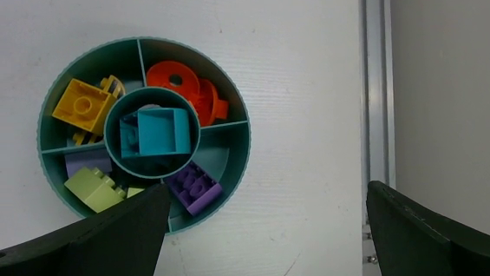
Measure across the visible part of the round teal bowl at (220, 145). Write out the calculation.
Physical size ≈ 14.8 cm
Edge pixels: (41, 112), (248, 152)
Size in the image = √((248 - 41)² + (152 - 112)²) = 211 px
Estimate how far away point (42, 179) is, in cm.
30.4
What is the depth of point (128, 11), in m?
0.336
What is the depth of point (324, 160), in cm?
40.3
